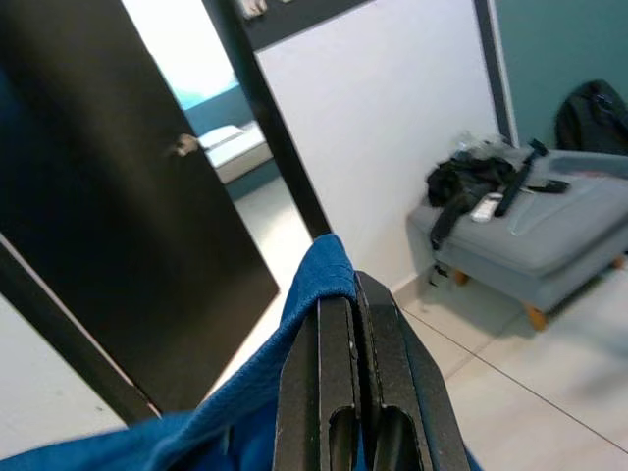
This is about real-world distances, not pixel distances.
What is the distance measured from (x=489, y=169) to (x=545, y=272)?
0.332 metres

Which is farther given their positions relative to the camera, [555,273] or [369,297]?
[555,273]

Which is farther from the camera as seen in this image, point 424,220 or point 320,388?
point 424,220

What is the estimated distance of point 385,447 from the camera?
0.214 ft

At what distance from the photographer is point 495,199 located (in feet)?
3.452

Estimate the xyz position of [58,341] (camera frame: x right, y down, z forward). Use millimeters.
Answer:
(-634, 278, 965)

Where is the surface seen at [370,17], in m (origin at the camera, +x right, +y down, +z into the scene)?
(0.150, -0.579, 1.074)

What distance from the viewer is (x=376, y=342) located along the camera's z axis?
7.7 centimetres

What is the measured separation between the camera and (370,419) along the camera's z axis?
0.068 m

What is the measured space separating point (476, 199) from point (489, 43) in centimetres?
53.3

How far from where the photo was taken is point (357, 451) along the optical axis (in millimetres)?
66

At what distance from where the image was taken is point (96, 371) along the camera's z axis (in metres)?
1.039

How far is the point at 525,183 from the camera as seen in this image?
1.068m

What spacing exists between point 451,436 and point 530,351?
1132 mm

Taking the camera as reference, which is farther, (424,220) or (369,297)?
(424,220)

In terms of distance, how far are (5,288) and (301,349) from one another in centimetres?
106.7

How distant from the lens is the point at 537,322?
1.041m

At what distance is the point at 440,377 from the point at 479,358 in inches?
44.20

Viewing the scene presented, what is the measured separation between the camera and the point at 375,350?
75 mm

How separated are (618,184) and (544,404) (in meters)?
0.546

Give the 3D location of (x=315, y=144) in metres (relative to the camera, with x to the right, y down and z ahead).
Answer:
(0.000, -0.234, 1.095)
